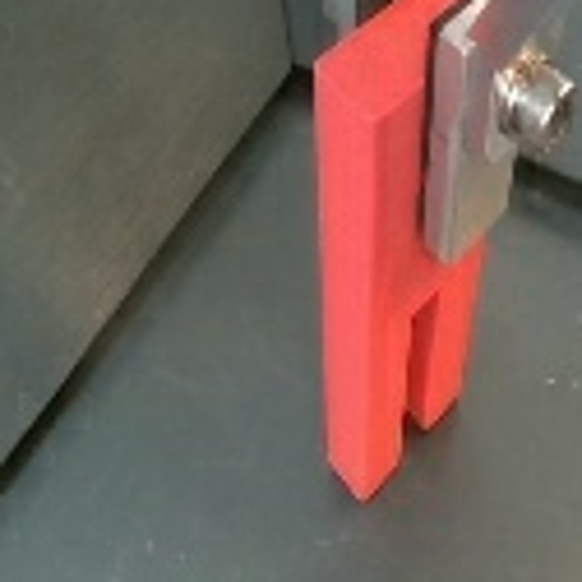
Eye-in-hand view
### Quick one: depth of the spot at pixel (237, 62) in cm?
around 27.0 cm

### Give a pixel on any bar, and its distance along the optical axis in cm.
(371, 265), 14.6 cm

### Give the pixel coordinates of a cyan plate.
not in view

